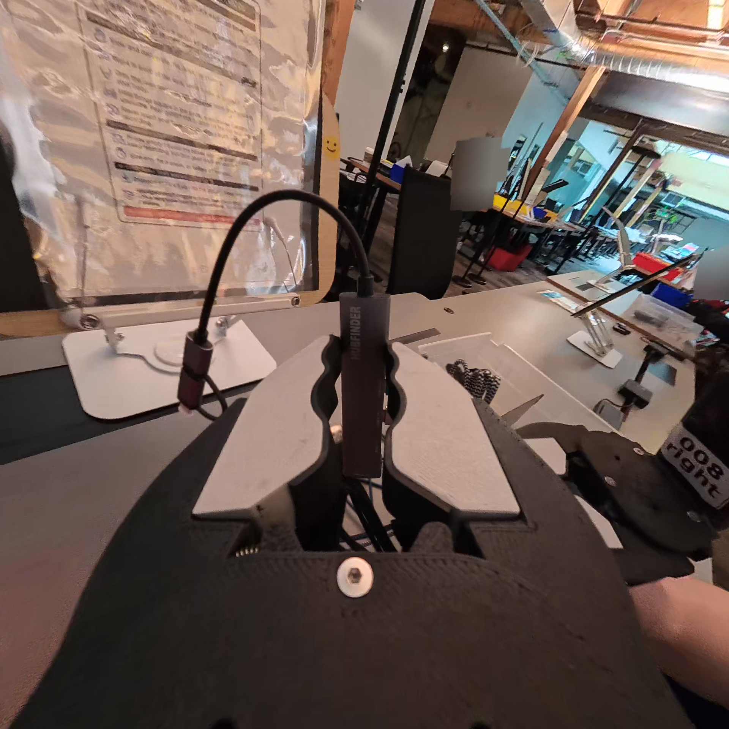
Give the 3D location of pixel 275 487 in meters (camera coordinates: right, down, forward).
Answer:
(-0.020, 0.027, 0.068)

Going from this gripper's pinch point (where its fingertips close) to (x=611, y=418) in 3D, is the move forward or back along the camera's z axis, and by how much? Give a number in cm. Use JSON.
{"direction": "forward", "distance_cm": 57.5}

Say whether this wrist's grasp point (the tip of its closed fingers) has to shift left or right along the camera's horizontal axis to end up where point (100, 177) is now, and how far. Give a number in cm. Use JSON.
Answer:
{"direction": "left", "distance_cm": 20.0}

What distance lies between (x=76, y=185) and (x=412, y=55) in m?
6.25

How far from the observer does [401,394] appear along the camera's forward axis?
0.10 m

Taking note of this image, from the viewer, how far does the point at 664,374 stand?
1163 mm

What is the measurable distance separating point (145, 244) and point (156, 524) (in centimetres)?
28.3

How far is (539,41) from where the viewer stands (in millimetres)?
4993

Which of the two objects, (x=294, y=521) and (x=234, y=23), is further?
(x=234, y=23)

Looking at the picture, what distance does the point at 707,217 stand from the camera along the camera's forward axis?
16.368 feet

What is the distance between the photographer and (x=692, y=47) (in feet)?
12.21

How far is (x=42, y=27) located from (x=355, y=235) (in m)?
0.27

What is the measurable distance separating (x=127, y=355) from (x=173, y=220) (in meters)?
0.22

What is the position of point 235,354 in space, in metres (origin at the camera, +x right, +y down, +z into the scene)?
(-0.195, -0.015, 0.461)

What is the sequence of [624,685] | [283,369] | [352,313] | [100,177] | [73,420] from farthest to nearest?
[73,420] → [100,177] → [352,313] → [283,369] → [624,685]

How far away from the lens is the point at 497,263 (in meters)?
4.40

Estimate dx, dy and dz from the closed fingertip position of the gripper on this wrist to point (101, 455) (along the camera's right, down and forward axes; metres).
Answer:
(-0.258, 0.099, 0.157)

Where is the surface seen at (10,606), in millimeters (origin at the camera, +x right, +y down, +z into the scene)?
(-244, 167, 211)

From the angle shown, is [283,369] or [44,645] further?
[44,645]

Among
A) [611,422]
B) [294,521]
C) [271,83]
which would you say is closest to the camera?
[294,521]

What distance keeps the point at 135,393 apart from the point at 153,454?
0.289ft

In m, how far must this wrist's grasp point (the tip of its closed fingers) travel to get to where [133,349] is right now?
0.40

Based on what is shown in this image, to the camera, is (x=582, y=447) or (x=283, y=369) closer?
(x=283, y=369)

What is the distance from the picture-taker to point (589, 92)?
186.26 inches

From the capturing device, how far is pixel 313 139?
33.3 centimetres

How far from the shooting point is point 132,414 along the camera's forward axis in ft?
1.11

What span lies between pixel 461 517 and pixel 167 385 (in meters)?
0.42
